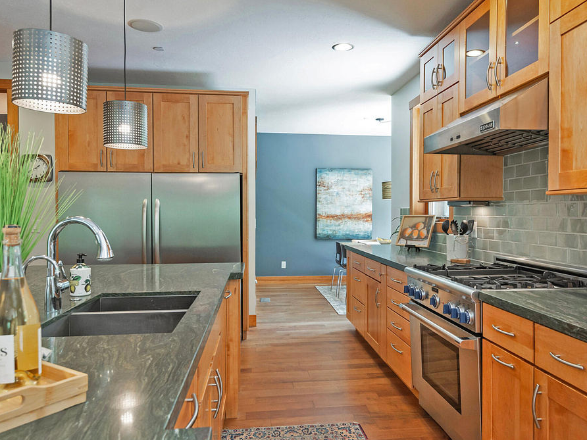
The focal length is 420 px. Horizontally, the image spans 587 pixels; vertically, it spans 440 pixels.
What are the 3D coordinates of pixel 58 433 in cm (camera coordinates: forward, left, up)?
(65, 36, -32)

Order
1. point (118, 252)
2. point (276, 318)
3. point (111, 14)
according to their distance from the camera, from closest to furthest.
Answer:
point (111, 14), point (118, 252), point (276, 318)

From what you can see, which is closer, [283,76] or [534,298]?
[534,298]

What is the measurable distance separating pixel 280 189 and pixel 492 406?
5554 mm

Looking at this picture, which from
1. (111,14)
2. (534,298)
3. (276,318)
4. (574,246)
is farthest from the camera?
(276,318)

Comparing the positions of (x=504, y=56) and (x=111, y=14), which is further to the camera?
(x=111, y=14)

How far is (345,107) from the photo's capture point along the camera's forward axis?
5276 mm

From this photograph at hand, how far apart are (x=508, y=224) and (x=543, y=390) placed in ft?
4.57

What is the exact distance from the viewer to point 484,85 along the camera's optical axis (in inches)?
90.4

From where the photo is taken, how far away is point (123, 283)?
202cm

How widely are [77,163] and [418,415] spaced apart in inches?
140

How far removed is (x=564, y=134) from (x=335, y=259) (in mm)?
5445

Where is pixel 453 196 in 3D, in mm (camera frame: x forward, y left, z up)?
(2760, -1073, 159)

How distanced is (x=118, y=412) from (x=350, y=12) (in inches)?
108

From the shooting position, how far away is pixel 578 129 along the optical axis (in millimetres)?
1630

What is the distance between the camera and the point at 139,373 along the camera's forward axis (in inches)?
35.2

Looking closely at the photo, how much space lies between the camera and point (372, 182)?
281 inches

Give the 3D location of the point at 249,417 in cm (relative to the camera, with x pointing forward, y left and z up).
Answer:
(247, 26, -117)

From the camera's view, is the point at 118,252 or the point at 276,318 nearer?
the point at 118,252

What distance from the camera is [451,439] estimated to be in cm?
217

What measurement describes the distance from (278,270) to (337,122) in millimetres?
2640

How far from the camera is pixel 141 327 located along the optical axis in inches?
66.4

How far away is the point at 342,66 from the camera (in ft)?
12.3
